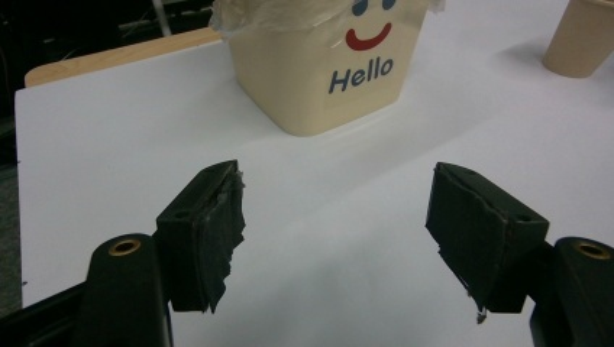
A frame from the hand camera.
Which is at a greater distance from the camera, the spot at (574, 305) or the spot at (365, 318)?
The spot at (365, 318), I'd say.
Check whether the distance from the camera to the spot at (290, 232) exceeds 400mm. Return a boolean.
false
The spot at (411, 263) — depth?
Roughly 203mm.
distance camera the spot at (28, 243)
It's roughly 209mm from the lens.
